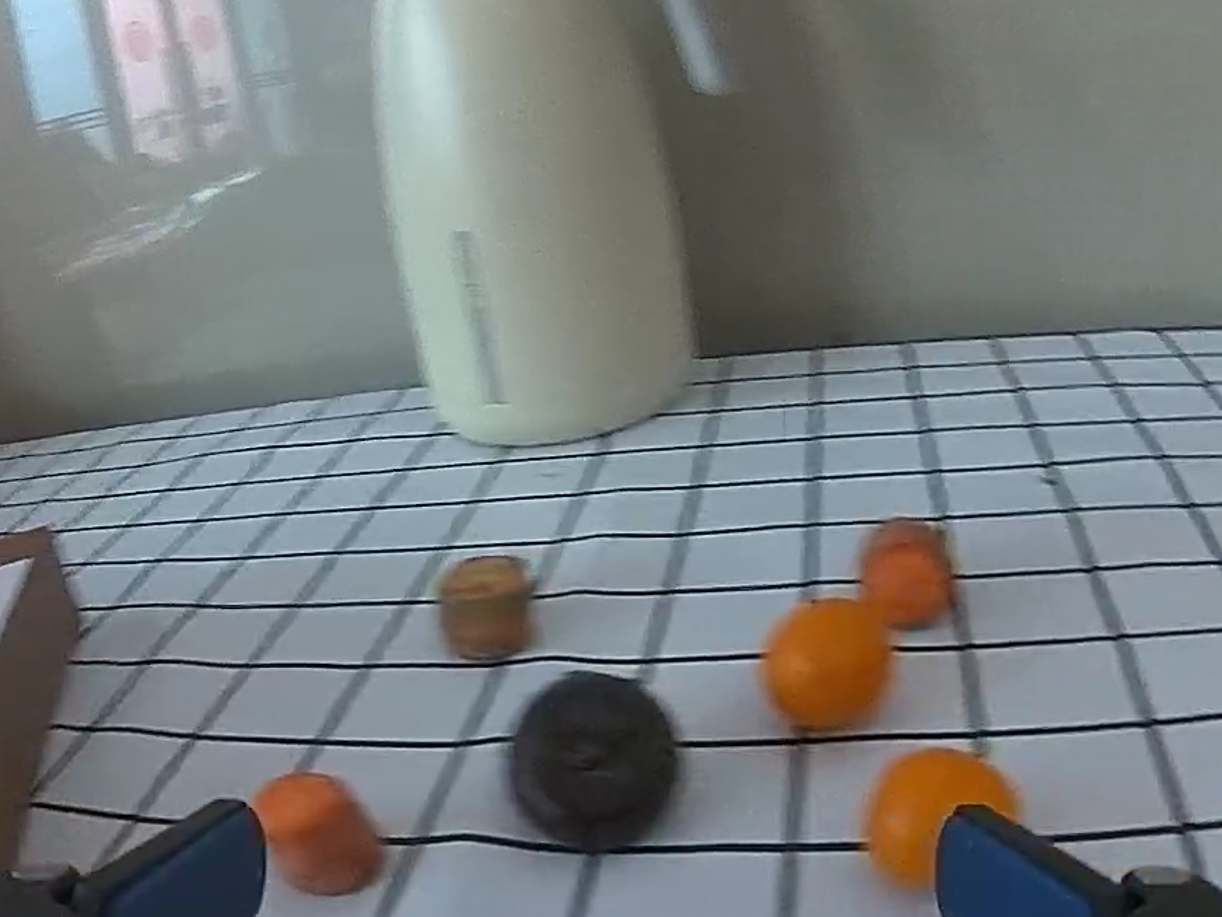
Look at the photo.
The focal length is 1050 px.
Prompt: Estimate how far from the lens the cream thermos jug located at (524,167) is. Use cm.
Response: Roughly 41.7 cm

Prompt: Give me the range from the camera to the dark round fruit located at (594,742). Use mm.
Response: Roughly 242 mm

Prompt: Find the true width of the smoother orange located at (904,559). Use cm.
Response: Roughly 2.7 cm

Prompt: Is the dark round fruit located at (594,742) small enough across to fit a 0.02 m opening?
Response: Nope

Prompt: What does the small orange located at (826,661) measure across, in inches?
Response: Roughly 1.3 in

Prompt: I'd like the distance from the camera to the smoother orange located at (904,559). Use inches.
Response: Roughly 11.5 in

